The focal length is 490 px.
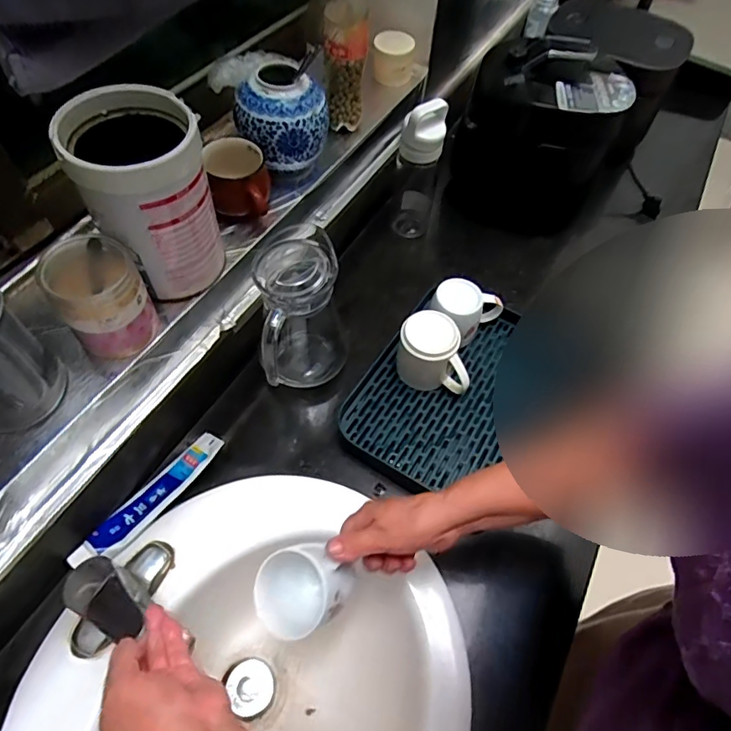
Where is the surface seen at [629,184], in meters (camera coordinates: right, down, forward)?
(0.514, -0.352, 0.944)

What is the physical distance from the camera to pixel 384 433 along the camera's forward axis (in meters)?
0.658

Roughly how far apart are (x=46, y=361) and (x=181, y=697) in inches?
13.35

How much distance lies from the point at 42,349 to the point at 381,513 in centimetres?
37.9

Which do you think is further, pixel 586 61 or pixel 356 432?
pixel 586 61

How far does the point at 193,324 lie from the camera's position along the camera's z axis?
0.619 meters

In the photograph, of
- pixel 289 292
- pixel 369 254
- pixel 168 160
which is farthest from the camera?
pixel 369 254

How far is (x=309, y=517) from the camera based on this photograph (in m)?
0.595

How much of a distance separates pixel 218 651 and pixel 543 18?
4.785 ft

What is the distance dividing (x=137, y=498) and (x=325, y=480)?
0.234 m

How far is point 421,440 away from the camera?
65.7 cm

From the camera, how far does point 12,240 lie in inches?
21.52

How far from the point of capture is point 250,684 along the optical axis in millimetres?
611

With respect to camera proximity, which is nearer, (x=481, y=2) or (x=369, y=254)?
(x=369, y=254)

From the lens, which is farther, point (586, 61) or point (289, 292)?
point (586, 61)

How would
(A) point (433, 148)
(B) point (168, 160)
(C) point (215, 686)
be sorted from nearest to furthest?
(C) point (215, 686), (B) point (168, 160), (A) point (433, 148)

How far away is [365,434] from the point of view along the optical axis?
656mm

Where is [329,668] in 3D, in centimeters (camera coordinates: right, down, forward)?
(-4.6, 38.4, 61.6)

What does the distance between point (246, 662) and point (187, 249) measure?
51.9 cm

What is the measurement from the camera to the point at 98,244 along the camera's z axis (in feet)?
1.605

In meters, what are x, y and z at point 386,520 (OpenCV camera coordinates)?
(0.019, 0.140, 0.439)

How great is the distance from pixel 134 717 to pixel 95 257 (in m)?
0.398

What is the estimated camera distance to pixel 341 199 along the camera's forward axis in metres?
0.784
